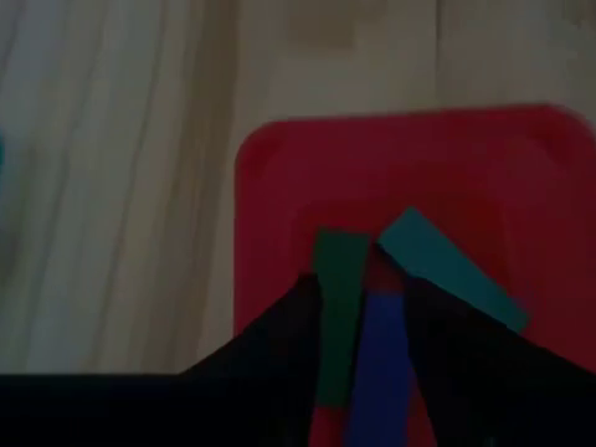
camera to the teal bar near <445, 273> distance pls
Report lengths in centimeters. 17.4cm, roughly.
Depth of point <149, 106> minus depth of the blue bar near <380, 359> (centimeters)? 7.1cm behind.
Depth order question: does point <332, 256> come after point <544, 109> going away from the camera? Yes or no? Yes.
Please tell me whether point <180, 35> or the green bar near <340, 281> is farther from the camera. Point <180, 35> lies farther out.
What depth would a depth sensor at the camera report for point <248, 39> (centimeters)? Roughly 24.1cm from the viewpoint.
depth of point <322, 364>
Report lengths in centimeters. Point <322, 364> sits about 17.1cm away.
Let me know whether point <36, 111> is farther from the camera than 41cm. Yes or no? No.
